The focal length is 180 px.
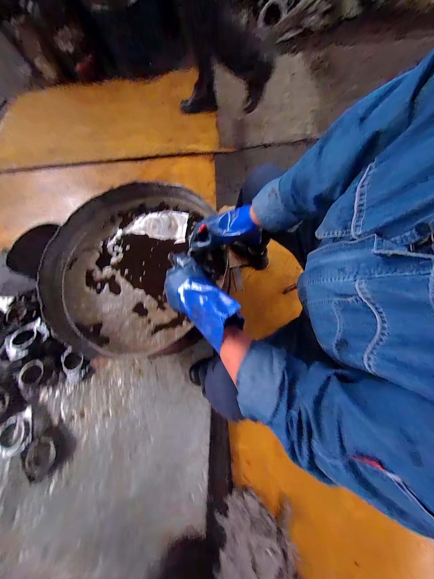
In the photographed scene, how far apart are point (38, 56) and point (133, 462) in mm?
2629

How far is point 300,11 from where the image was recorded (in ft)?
4.01

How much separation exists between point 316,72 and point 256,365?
1.84 m

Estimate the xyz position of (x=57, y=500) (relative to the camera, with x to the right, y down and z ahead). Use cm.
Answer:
(-56.7, 75.1, 64.8)

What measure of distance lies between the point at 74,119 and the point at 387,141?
180.6 centimetres

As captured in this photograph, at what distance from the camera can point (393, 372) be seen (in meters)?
0.17

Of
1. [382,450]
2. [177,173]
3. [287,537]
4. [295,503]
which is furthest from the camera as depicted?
[177,173]

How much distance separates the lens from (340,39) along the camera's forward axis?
1.28 meters

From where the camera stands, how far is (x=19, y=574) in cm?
56.9

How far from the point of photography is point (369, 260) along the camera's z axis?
0.728 feet

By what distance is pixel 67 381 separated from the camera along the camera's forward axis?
76.5 cm

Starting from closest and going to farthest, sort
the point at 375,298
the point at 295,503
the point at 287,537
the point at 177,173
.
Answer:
1. the point at 375,298
2. the point at 287,537
3. the point at 295,503
4. the point at 177,173

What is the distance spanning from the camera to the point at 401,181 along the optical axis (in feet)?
0.61

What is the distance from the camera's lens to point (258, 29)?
1.31 meters

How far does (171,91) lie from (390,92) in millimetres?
1743

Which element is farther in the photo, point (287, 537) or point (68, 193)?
point (68, 193)

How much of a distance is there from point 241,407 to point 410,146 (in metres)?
0.36

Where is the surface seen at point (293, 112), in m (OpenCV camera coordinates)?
(0.502, -1.167, 1.203)

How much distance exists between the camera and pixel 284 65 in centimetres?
124.7

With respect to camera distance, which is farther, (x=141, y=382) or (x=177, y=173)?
(x=177, y=173)

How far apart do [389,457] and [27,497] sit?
1.12 m

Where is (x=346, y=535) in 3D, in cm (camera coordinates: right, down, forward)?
(45.6, 86.4, 64.1)

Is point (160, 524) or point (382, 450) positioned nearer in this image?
point (382, 450)
